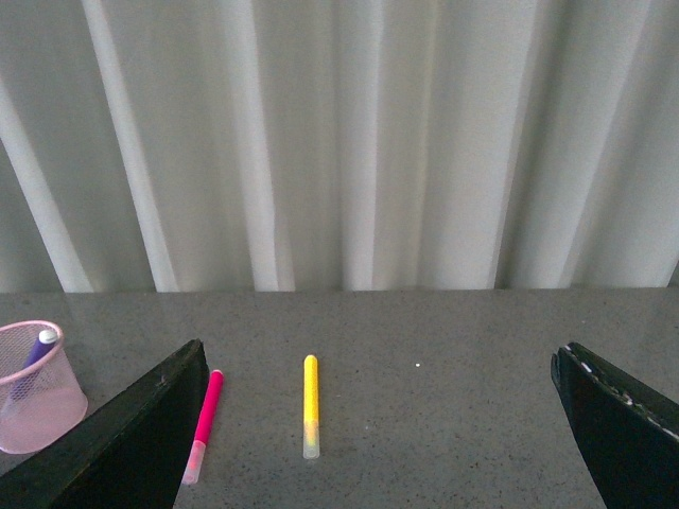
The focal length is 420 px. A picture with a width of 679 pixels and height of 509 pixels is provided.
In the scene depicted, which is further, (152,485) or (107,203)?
(107,203)

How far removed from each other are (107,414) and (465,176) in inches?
22.05

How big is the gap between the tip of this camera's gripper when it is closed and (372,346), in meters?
0.446

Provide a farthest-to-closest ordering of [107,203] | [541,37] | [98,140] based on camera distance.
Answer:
[107,203], [98,140], [541,37]

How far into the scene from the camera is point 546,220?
0.610m

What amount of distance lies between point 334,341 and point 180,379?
467 mm

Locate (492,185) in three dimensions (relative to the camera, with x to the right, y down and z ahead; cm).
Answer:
(20.3, -9.9, 56.0)

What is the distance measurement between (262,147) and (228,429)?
33.1 cm

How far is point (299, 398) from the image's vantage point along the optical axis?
46.2cm

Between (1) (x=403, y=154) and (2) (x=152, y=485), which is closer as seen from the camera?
(2) (x=152, y=485)

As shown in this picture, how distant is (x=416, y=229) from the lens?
2.174 ft

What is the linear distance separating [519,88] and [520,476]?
0.412m

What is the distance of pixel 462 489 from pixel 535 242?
399mm

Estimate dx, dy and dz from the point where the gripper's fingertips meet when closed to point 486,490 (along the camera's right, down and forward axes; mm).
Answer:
(120, 180, 266)

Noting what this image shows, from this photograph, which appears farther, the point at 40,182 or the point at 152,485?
the point at 40,182

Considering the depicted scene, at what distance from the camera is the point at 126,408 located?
7.4 centimetres

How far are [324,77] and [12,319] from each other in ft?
1.817

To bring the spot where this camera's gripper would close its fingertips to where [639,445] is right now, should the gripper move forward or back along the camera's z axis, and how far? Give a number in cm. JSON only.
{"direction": "back", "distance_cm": 2.6}

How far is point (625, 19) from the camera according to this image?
1.505ft

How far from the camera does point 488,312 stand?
1.958 feet

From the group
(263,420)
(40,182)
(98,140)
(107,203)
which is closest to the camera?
(263,420)

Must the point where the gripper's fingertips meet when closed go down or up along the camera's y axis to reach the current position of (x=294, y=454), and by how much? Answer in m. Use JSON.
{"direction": "down", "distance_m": 0.164}

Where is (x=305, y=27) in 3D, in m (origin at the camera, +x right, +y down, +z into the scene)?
(-0.042, -0.282, 0.509)

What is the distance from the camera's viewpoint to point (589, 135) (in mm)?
527

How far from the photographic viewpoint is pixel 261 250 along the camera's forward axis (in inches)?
24.65

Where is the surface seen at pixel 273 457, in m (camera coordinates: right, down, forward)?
(-0.063, 0.188, 0.398)

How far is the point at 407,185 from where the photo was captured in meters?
0.607
